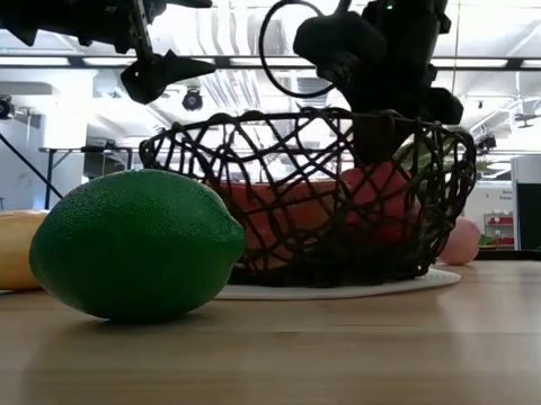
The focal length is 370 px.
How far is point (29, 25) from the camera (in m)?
0.41
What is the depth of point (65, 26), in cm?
39.8
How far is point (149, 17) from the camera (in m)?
0.46
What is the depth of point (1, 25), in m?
0.43
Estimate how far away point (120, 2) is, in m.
0.38
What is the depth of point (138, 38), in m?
0.43
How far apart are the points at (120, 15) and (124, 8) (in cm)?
1.2
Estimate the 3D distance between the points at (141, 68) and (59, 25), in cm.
8.8
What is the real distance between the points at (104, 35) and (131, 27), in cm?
3.0
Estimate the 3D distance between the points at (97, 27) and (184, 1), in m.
0.10
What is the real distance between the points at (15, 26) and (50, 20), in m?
0.04
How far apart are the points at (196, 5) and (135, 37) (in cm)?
8.9
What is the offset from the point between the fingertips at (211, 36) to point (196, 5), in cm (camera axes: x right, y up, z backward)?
-0.6, 1.6, 3.6
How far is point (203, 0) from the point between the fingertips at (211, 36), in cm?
4.2
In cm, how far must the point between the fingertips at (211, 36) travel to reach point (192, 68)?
4.6
